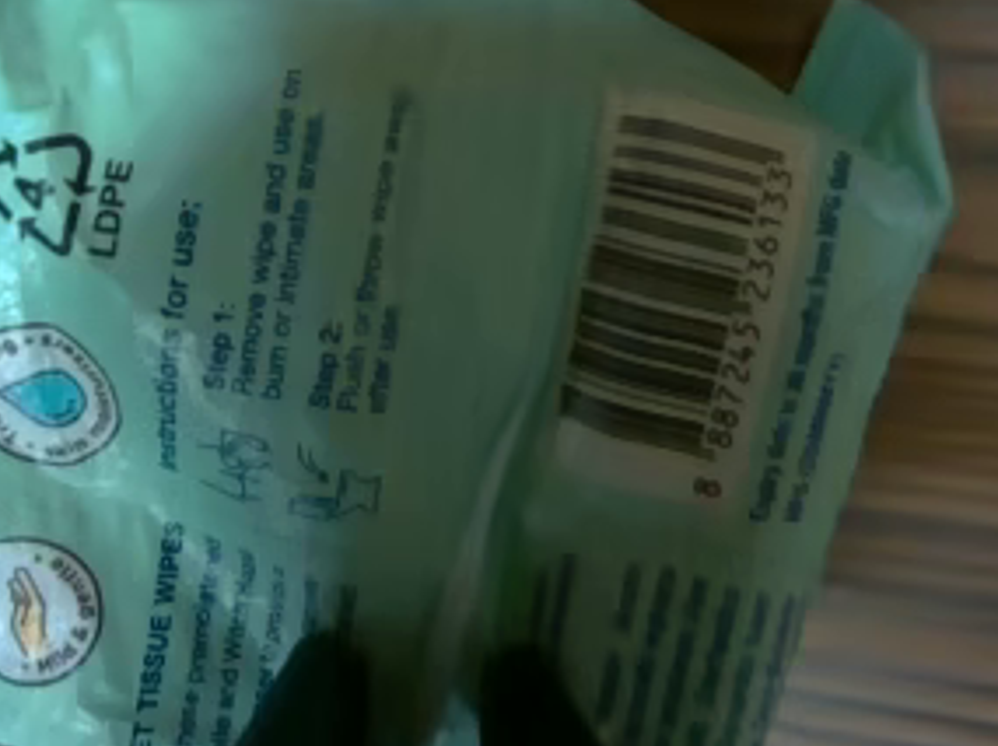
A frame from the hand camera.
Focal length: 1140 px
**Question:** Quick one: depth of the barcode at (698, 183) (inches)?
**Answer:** 3.4 inches

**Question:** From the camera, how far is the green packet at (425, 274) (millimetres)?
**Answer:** 89 millimetres

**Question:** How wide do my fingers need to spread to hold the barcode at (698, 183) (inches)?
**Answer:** 0.6 inches

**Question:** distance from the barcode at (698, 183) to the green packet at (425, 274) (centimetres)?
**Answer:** 2.2 centimetres

